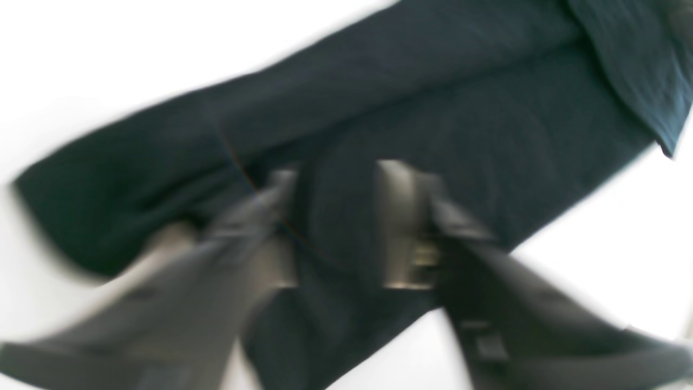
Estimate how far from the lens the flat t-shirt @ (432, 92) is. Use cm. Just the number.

16.8

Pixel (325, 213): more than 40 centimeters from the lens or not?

Nope.

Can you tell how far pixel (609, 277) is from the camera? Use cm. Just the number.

24.0

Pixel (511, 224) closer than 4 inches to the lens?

Nope.

